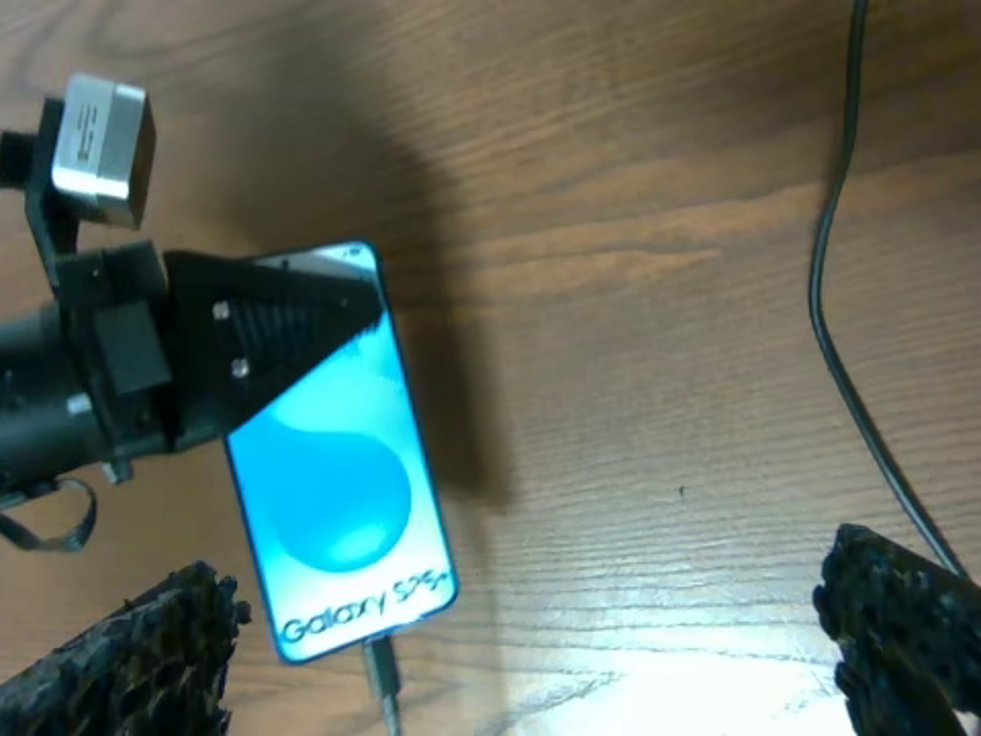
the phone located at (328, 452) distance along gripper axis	6.0 in
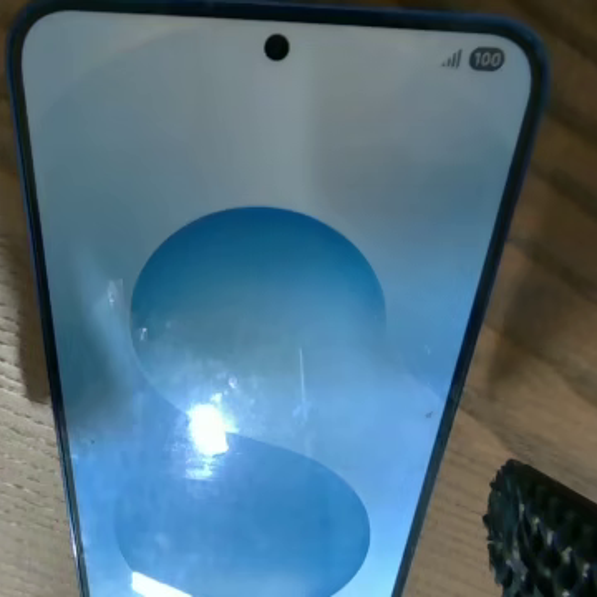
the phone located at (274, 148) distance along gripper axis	0.4 in
